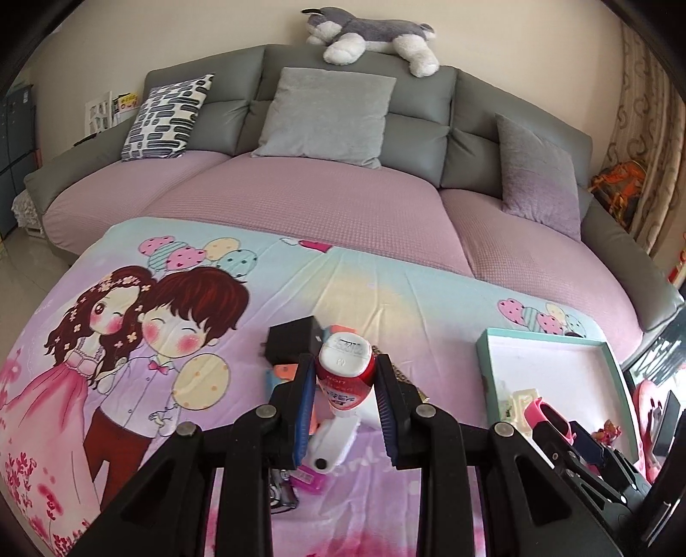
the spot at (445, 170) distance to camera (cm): 83.5
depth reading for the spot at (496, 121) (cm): 70.8
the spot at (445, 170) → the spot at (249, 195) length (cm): 70.0
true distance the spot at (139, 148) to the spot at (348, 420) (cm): 117.9
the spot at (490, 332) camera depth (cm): 28.3
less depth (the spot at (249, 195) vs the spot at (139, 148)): spot at (249, 195)
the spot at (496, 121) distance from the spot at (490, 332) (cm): 91.6
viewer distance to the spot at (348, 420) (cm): 18.7
